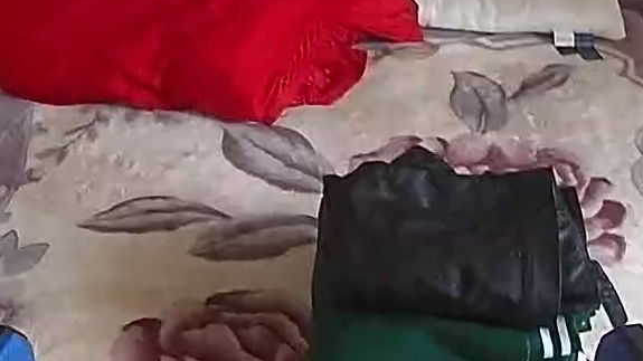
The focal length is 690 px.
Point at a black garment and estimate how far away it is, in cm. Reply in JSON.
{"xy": [413, 235], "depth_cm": 72.4}
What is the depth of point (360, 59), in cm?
136.0
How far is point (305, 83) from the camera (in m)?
1.281
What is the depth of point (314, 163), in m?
1.094
